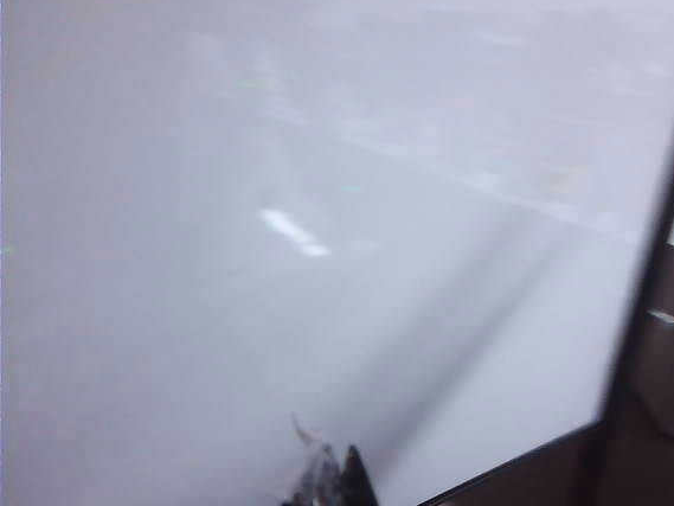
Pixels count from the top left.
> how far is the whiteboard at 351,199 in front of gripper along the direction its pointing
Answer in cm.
34.2 cm
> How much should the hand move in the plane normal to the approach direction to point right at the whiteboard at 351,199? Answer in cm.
left 2.5 cm and down 9.7 cm
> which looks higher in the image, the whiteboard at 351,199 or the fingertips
the whiteboard at 351,199
